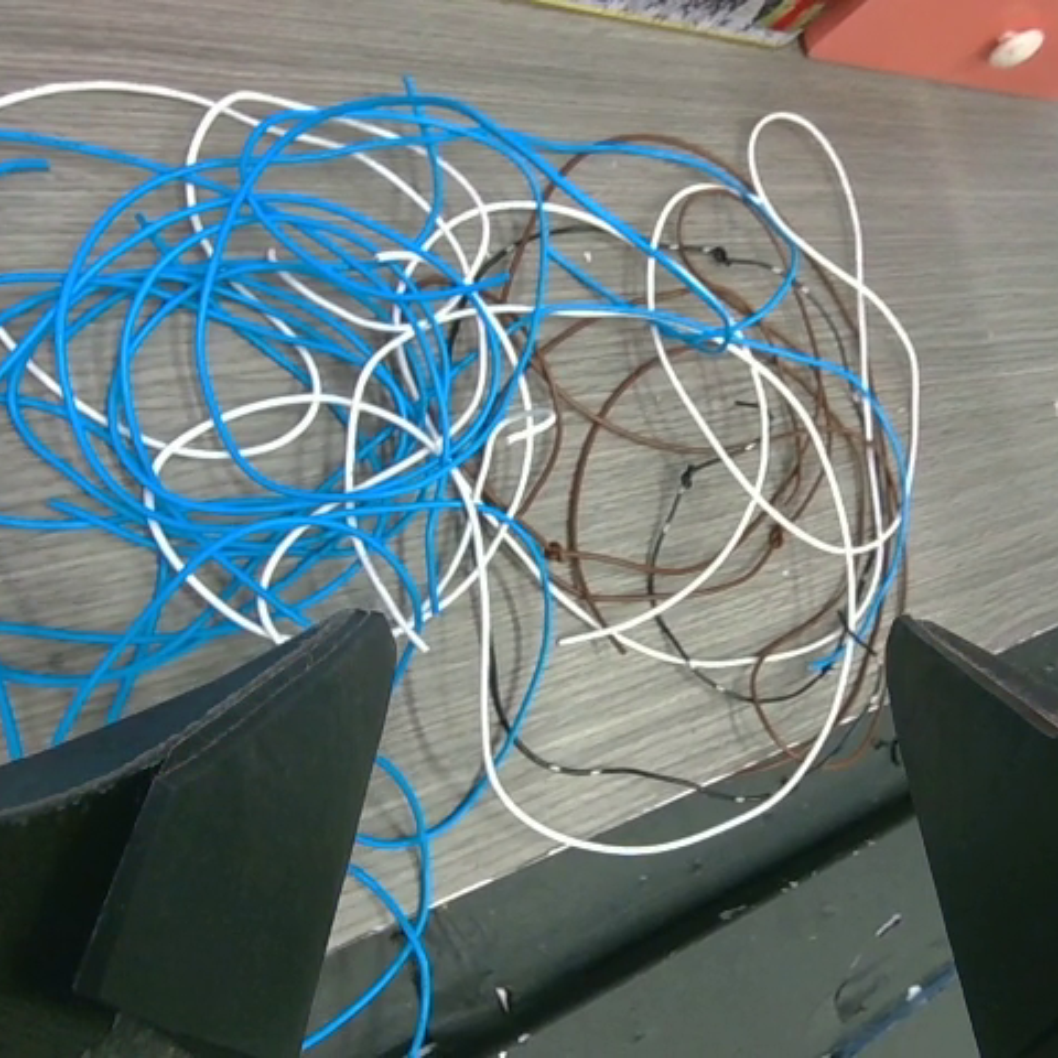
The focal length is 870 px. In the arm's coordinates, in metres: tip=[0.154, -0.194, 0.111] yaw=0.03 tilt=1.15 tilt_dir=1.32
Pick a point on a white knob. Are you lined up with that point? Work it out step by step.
White knob: at (1019, 45)
Spot straight below the gripper: (438, 662)
Gap right in the picture ≈ 0.219 m
Gap up in the picture ≈ 0.258 m
Picture right, in the arm's axes = (cos(yaw), sin(yaw)) = (cos(0.03), sin(0.03)) = (1.000, 0.030)
Picture up, in the arm's axes = (-sin(yaw), cos(yaw)) = (-0.030, 1.000)
Move = gap right · picture right + gap up · picture up = 0.219 · (1.000, 0.030) + 0.258 · (-0.030, 1.000) = (0.211, 0.265) m
Goal = tip + move = (0.154, -0.194) + (0.211, 0.265) = (0.365, 0.071) m
Distance to move = √(0.211² + 0.265²) = 0.339 m
Lined up (within 0.02 m)? 0.339 ≥ 0.02, so no
